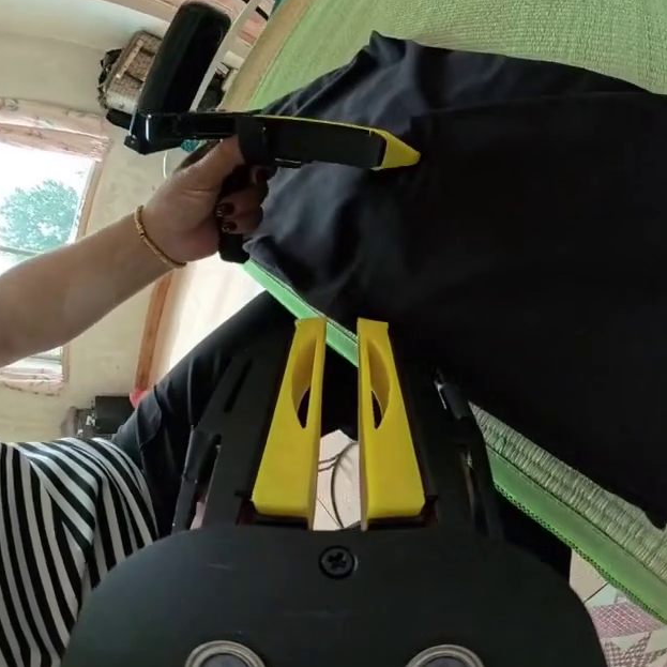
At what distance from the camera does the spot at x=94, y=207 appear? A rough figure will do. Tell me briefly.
75 inches.
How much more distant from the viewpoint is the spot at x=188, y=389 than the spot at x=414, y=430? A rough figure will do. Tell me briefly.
That's about 10 inches.
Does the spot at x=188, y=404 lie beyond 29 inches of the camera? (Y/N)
N
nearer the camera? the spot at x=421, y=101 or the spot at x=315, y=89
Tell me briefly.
The closer one is the spot at x=421, y=101.
